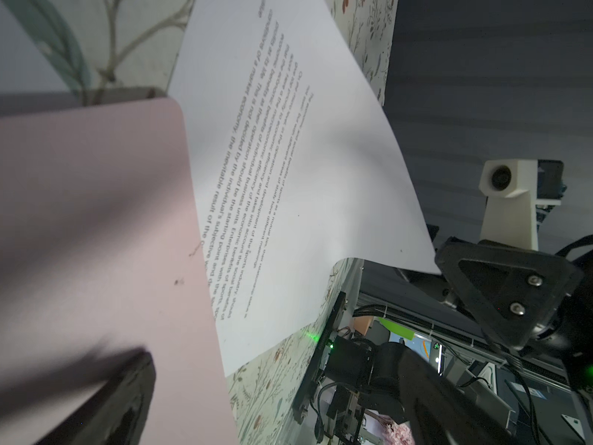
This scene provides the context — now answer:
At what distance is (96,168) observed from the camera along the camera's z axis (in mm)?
62

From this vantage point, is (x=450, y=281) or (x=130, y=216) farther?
(x=450, y=281)

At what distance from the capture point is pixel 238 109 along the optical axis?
0.107 metres

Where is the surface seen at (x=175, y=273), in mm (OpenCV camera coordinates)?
(-48, 19, 95)

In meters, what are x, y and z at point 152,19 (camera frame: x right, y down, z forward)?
(-0.040, -0.053, 0.067)

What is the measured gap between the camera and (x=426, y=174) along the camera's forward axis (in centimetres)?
50.3

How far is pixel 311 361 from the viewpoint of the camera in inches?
14.77

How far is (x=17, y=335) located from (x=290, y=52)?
0.491 feet

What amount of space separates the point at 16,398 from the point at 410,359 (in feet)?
0.379

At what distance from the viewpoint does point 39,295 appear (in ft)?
0.185

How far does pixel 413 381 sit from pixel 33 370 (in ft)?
0.369

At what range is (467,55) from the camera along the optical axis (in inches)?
15.20

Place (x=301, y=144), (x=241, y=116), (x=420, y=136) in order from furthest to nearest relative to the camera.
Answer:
1. (x=420, y=136)
2. (x=301, y=144)
3. (x=241, y=116)

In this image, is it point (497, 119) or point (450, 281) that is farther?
point (497, 119)

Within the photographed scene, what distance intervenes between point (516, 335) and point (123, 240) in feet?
0.770

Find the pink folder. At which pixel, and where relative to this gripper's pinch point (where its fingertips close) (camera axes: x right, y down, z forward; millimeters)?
(54, 231), offset (-51, -49, -37)

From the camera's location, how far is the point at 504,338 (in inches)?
7.11

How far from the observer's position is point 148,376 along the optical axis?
0.085 m
